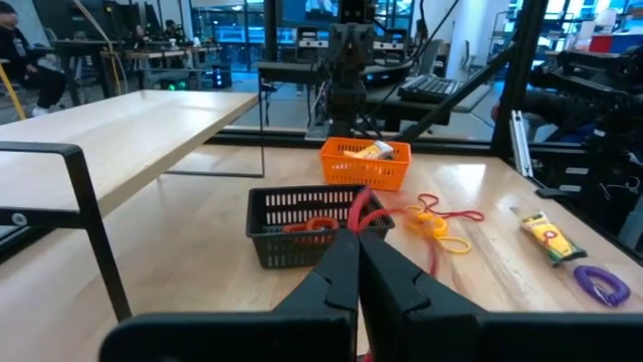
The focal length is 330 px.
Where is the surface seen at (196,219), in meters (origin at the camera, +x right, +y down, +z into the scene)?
(-0.175, 0.049, 0.446)

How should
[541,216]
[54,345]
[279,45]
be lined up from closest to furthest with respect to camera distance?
[54,345] < [541,216] < [279,45]

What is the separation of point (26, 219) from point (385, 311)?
0.20 m

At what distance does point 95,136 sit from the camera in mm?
289

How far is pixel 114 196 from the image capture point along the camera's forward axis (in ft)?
0.63

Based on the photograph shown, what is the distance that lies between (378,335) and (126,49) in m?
4.11

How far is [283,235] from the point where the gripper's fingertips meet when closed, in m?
0.22

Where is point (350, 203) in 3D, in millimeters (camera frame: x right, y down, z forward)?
(35, 26, 436)

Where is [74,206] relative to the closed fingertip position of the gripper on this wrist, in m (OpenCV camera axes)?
(-0.142, -0.007, 0.061)

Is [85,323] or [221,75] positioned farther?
[221,75]

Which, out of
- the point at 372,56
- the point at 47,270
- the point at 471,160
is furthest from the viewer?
the point at 471,160

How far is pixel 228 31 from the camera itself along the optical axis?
3899 mm

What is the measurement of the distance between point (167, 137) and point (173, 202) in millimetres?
225

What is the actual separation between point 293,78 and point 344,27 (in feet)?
2.19

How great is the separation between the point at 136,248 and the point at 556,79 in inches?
39.75

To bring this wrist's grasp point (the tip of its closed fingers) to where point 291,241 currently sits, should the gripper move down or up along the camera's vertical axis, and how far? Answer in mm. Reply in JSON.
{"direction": "down", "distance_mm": 39}

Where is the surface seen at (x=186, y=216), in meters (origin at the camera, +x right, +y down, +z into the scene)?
(-0.192, 0.045, 0.454)

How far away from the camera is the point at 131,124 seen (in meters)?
0.33

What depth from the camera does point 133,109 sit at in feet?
1.30

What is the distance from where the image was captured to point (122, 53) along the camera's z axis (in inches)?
127.18

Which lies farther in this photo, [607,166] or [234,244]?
[607,166]

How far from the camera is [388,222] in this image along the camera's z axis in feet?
1.17

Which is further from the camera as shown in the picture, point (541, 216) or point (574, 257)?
point (541, 216)

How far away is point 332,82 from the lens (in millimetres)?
685

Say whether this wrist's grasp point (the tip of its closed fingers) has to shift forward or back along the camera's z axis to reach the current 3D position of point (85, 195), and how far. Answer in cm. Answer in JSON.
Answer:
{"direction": "forward", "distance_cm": 5.6}

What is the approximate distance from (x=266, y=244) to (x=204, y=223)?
0.15 m

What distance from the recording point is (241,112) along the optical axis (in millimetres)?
443
